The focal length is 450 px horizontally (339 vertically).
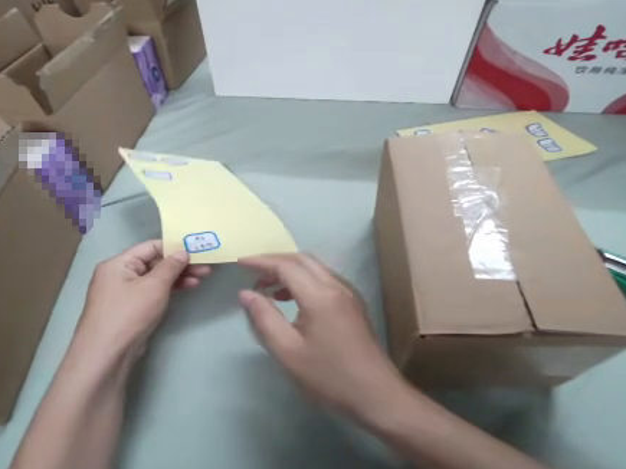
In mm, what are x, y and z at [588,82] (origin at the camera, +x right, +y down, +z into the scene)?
(354, -259, 582)

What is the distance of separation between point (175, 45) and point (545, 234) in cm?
59.6

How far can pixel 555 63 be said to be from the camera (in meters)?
0.554

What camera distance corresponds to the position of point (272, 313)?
11.10 inches

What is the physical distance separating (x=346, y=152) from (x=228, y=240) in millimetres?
269

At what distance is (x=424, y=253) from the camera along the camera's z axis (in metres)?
0.290

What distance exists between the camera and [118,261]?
12.71 inches

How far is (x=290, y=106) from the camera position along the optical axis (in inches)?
25.56

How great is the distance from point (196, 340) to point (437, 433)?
0.194m

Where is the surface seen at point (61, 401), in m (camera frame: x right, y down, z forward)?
(-0.144, 0.123, 0.273)

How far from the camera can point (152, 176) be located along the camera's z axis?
1.357 ft

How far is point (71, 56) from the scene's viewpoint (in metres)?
0.370

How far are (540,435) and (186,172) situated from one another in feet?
1.264

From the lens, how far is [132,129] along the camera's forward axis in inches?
21.96

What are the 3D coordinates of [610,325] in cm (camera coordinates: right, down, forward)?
(14.8, 5.8, 25.6)

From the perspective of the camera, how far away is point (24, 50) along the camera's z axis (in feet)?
1.524

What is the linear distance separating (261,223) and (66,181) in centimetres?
20.5
